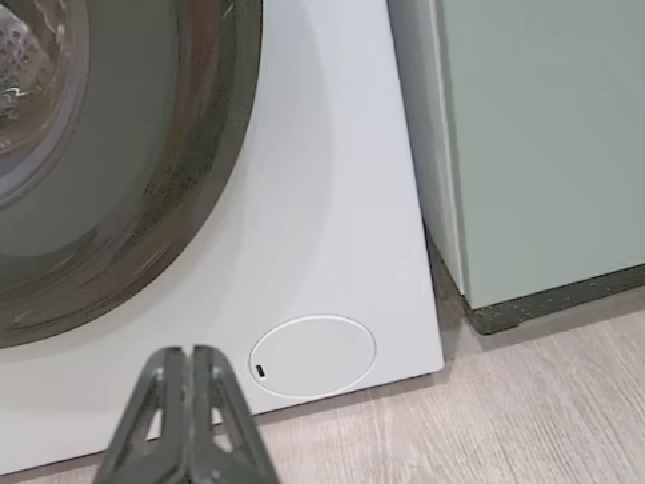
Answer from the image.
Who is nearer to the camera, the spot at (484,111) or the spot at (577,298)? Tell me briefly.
The closer one is the spot at (484,111).
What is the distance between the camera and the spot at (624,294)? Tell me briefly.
Approximately 73.3 centimetres.
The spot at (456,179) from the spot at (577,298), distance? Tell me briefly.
21.0 centimetres
